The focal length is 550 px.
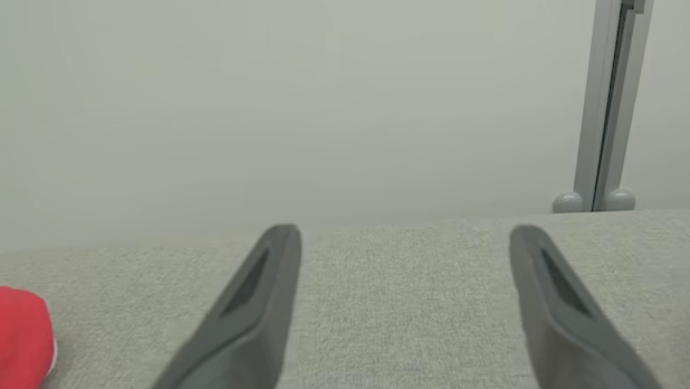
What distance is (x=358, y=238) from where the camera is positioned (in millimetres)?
411

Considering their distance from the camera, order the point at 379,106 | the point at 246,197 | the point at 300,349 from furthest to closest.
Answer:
the point at 246,197, the point at 379,106, the point at 300,349

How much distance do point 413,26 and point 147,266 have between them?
1.274ft

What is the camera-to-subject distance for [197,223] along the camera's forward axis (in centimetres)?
75.5

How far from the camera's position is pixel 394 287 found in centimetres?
33.6

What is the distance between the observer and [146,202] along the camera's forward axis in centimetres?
75.2

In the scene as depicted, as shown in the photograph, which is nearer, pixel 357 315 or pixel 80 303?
pixel 357 315

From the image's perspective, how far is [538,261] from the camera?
0.091m

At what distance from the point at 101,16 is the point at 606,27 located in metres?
0.574

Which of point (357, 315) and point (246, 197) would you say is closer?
point (357, 315)

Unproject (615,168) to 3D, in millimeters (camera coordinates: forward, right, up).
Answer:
(673, 353, 34)

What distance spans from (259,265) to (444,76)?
1.907 feet

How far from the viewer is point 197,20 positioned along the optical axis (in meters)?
0.641

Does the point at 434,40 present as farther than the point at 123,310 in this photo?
Yes

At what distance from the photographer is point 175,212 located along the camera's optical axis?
0.754 metres

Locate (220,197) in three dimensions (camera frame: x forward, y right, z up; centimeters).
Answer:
(73.9, -16.0, -0.4)

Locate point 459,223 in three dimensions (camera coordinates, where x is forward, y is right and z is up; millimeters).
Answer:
(414, 88, -22)

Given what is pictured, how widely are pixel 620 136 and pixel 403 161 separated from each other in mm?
278

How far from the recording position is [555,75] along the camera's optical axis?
0.625m

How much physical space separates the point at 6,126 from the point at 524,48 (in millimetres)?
634

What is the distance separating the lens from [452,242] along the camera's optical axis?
386 millimetres

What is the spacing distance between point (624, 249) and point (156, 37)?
0.548 m

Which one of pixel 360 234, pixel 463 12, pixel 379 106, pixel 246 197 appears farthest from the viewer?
pixel 246 197
